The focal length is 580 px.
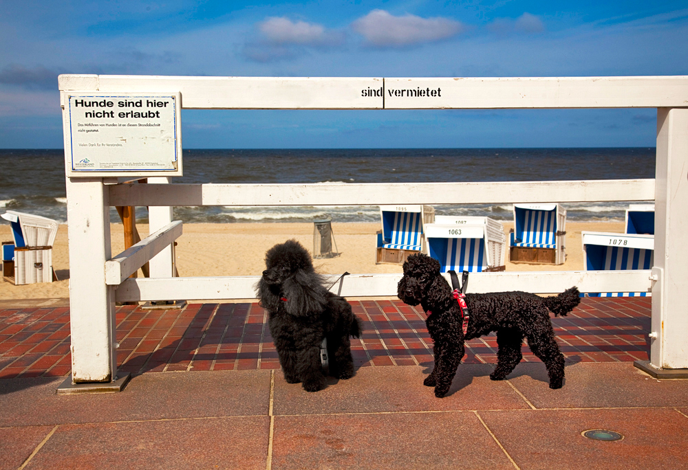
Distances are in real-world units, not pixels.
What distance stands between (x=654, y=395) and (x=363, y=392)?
1.91m

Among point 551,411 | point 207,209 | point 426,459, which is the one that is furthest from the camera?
point 207,209

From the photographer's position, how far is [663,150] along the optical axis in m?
4.01

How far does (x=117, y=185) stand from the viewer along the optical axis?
3.97 m

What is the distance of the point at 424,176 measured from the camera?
49844 millimetres

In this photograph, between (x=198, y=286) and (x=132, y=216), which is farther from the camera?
(x=132, y=216)

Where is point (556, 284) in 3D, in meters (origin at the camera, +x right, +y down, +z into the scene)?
(1.50, 0.35, 4.13)

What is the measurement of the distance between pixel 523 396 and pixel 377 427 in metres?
1.10

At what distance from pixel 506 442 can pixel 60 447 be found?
240 cm

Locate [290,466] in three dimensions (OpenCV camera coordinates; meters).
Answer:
(-0.27, 1.15, 2.91)

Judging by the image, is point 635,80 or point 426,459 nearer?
point 426,459

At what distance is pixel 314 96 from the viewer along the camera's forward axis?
12.7 ft

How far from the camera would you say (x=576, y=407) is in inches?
143

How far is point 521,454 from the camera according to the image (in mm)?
3016

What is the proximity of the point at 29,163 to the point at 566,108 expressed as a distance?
67.1 m

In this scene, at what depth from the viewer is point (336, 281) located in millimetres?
4098

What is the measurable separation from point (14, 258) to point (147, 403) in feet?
27.2

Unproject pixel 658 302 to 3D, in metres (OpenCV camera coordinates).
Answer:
(2.23, 0.48, 4.13)

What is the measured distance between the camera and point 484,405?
3684 millimetres

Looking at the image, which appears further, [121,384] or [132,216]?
[132,216]

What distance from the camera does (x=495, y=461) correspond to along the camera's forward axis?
2947 mm

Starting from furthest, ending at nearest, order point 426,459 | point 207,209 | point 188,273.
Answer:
point 207,209, point 188,273, point 426,459

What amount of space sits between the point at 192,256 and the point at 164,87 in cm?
1090
